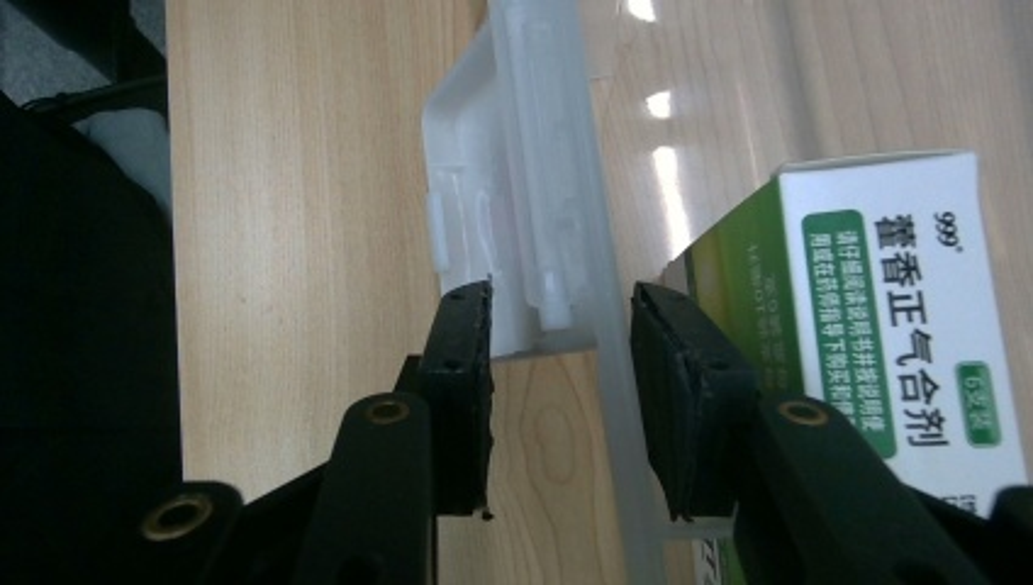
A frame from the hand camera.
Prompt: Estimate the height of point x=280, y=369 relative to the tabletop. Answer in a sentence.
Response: Point x=280, y=369 is 0.000 meters above the tabletop.

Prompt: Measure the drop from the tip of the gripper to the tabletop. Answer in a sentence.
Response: The fingertips are 0.065 meters off the tabletop.

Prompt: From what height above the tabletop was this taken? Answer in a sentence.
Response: The camera is 0.177 meters above the tabletop.

